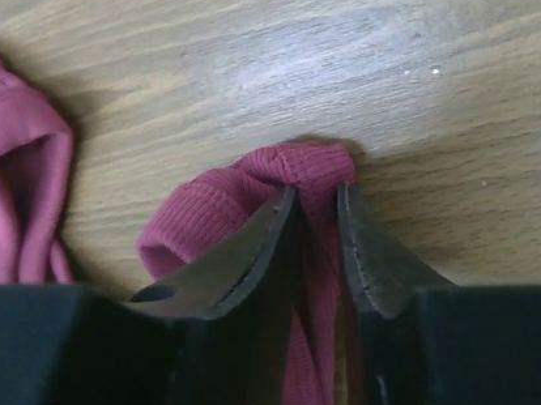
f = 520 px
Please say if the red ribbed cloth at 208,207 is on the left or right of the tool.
left

